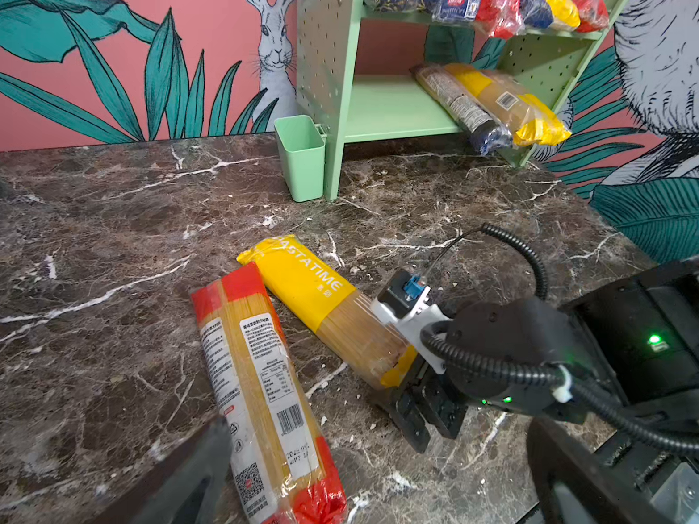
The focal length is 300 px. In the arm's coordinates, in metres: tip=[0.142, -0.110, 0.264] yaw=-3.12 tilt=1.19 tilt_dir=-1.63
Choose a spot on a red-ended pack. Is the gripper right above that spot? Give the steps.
Red-ended pack: pixel (282, 465)
Going straight down, the gripper lands at: (320, 501)
Offset right in the image ≈ -0.038 m
Offset up in the image ≈ 0.023 m
Image right, in the arm's axes = (cos(yaw), sin(yaw)) = (cos(-3.12), sin(-3.12)) = (-1.000, -0.022)
Image up, in the arm's axes = (-sin(yaw), cos(yaw)) = (0.022, -1.000)
Move = offset right × image right + offset up × image up = -0.038 × (-1.000, -0.022) + 0.023 × (0.022, -1.000) = (0.039, -0.022) m
Goal = tip + move = (0.142, -0.110) + (0.039, -0.022) = (0.181, -0.132) m
Length of the move = √(0.039² + (-0.022)²) = 0.045 m
Lined up (within 0.02 m)? 0.045 ≥ 0.02, so no
